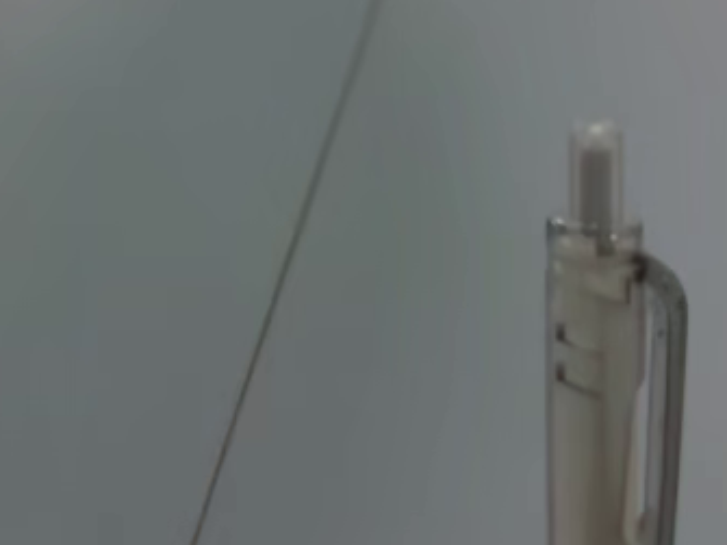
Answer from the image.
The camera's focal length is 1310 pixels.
Q: Is pixel x=686, y=500 more in the foreground than pixel x=70, y=213? Write 1 for yes and 0 for no.
A: 1
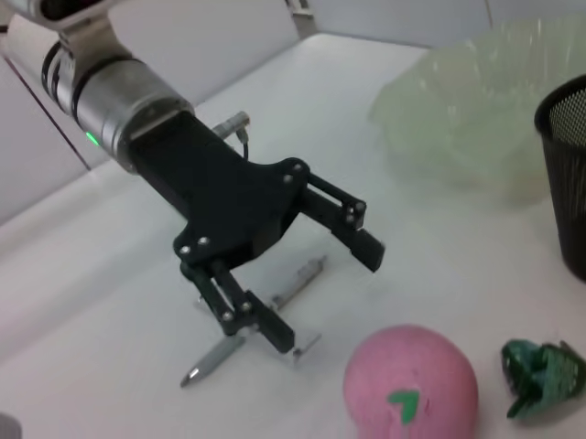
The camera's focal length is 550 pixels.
Q: Is the peach near x=411, y=385 more in the foreground than pixel x=508, y=197? Write 1 for yes and 0 for no.
A: 1
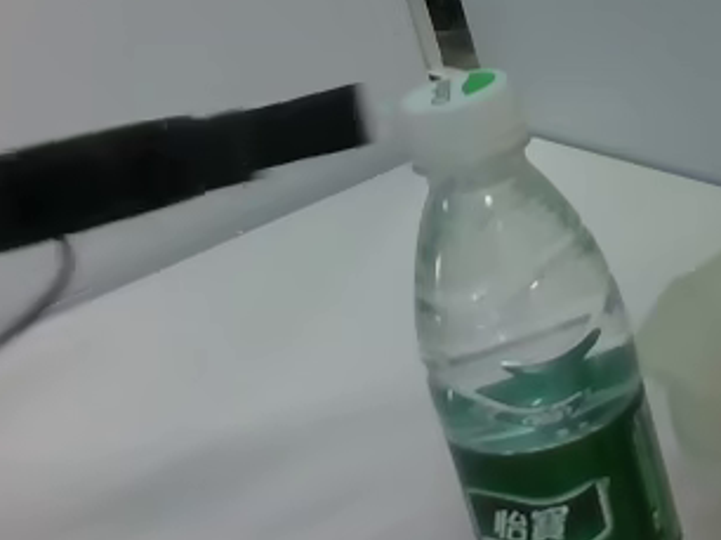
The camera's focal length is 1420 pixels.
Q: Is pixel x=644, y=312 more in the foreground than the bottle near x=545, y=461? Write 1 for yes and 0 for no.
A: 0
